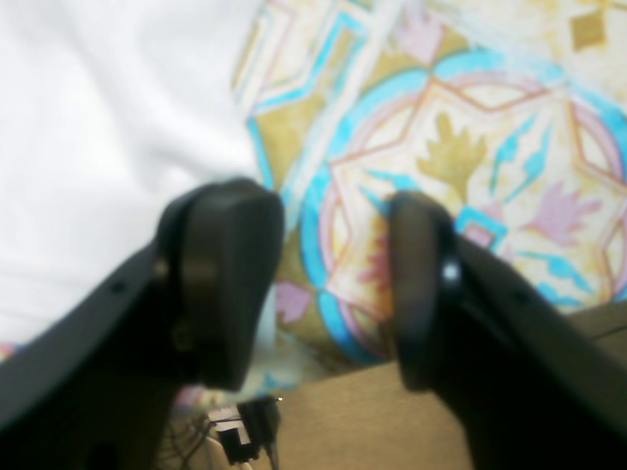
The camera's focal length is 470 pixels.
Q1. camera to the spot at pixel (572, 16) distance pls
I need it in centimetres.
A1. The spot at pixel (572, 16) sits about 10.8 cm away.

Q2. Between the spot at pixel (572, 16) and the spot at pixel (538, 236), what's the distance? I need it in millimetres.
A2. That's roughly 51 mm.

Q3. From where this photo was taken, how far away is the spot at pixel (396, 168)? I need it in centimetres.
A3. It's roughly 11.5 cm from the lens.

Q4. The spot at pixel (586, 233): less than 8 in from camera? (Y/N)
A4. Y

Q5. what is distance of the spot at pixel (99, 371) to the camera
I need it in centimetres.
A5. 6.8 cm.

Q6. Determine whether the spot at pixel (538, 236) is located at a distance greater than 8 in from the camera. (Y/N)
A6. N

